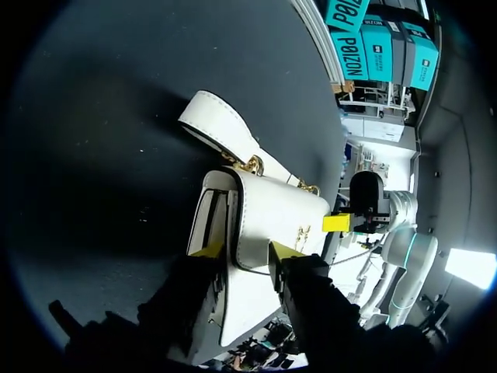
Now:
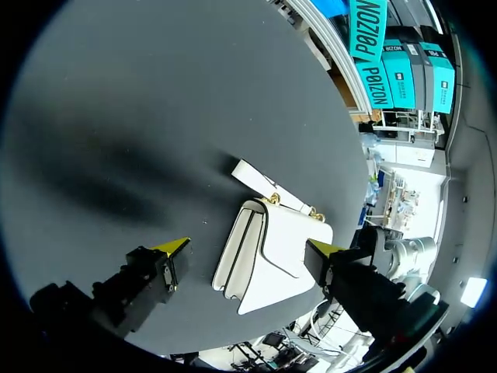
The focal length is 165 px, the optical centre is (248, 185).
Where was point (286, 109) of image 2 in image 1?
[261, 50]
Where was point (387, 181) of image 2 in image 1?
[355, 154]
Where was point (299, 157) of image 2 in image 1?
[280, 112]
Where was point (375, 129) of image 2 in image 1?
[342, 103]
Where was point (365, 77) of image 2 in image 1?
[340, 47]
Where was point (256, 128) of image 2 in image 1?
[221, 63]
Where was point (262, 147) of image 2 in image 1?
[231, 89]
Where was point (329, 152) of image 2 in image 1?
[311, 113]
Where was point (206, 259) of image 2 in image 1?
[161, 275]
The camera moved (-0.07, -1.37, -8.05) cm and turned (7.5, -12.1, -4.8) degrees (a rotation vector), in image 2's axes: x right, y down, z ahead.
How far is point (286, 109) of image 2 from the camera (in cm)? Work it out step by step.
Same point in image 1: (261, 50)
Lens distortion: too large to triangulate
Depth by eye ~ 23.0 cm
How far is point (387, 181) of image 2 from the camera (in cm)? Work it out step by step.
Same point in image 1: (355, 154)
Lens distortion: too large to triangulate
Depth by eye ~ 333.4 cm
